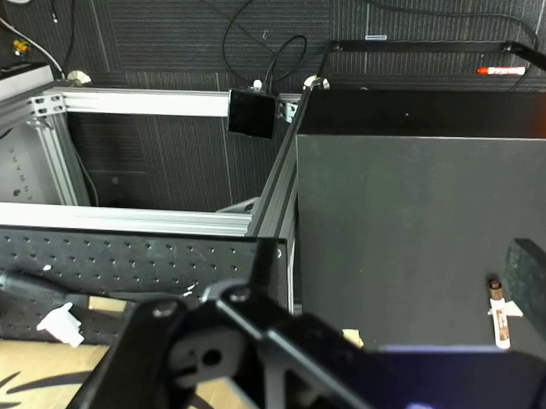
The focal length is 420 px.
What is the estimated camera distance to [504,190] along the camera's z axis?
497 millimetres

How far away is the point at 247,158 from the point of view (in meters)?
1.29

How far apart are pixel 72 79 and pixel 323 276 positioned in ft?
3.48

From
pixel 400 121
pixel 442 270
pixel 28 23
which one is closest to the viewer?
pixel 400 121

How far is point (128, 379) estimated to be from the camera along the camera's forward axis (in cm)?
8.8

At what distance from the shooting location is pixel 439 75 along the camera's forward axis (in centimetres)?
111.6

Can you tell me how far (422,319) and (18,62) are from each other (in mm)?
1308

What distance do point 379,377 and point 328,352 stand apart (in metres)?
0.01

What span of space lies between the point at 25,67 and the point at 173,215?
932mm

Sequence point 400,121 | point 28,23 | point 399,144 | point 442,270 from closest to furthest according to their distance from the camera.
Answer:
point 399,144 < point 400,121 < point 442,270 < point 28,23

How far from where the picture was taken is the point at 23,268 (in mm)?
561

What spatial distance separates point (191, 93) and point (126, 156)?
13.94 inches

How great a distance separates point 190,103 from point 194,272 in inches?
27.25

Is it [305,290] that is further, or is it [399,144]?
[305,290]

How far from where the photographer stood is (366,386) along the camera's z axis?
2.89 inches

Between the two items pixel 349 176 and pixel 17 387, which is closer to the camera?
pixel 349 176

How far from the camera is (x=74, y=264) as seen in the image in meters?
0.55

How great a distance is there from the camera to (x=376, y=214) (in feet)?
1.77

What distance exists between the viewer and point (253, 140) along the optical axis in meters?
1.26

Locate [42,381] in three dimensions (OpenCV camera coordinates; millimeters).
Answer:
(-288, 222, 558)

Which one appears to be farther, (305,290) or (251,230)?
(305,290)

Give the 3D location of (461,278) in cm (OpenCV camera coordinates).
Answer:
(26.3, 10.3, 57.0)

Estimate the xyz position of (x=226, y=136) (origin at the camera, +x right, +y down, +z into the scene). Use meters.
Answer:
(-0.137, -0.202, 1.272)
